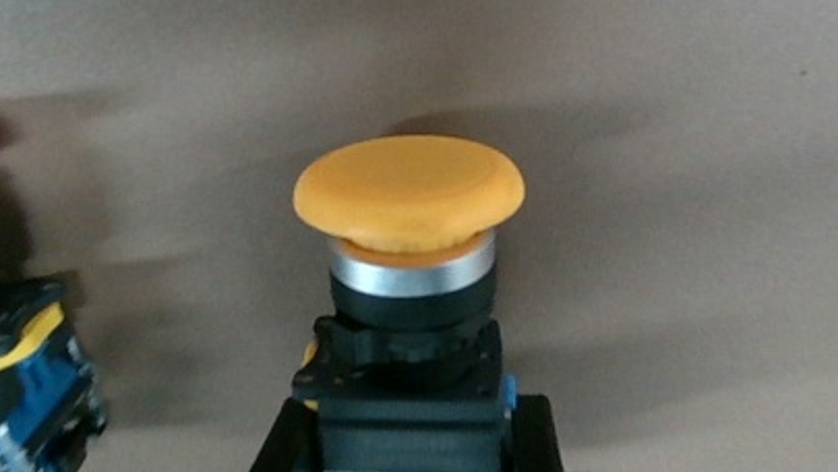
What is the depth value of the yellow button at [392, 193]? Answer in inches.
roughly 5.1 inches

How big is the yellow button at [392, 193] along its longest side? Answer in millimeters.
roughly 38 millimeters

